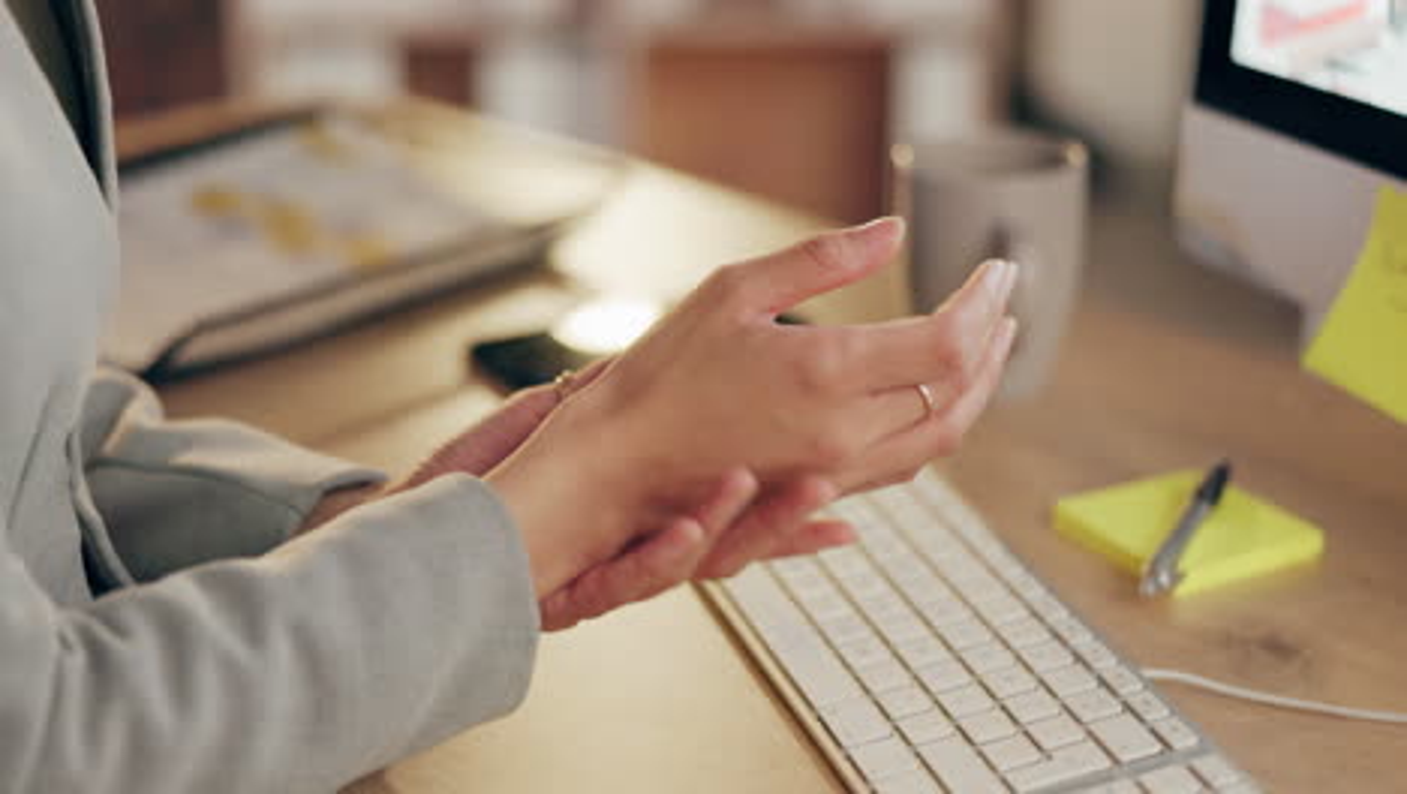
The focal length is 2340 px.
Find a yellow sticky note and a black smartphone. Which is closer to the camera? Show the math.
Yellow sticky note: pixel (1213, 542), depth ≈ 88.3 cm
Black smartphone: pixel (545, 356), depth ≈ 105.2 cm
Depths: 88.3 < 105.2
Closer: yellow sticky note
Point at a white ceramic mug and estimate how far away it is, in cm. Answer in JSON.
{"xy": [999, 224], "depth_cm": 100.9}
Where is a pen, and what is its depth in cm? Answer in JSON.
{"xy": [1183, 533], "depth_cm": 88.2}
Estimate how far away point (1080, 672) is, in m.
0.796
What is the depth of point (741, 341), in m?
0.772
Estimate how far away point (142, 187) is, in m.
1.198
